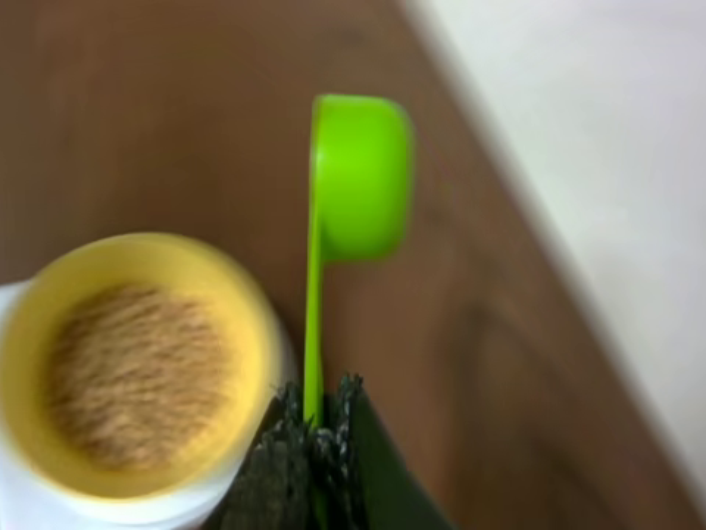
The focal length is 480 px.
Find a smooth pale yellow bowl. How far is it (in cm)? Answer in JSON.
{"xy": [162, 259], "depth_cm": 24.3}
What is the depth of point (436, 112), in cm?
42.5
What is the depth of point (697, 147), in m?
0.29
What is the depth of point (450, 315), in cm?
34.8
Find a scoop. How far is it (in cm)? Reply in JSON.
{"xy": [362, 145], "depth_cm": 11.2}
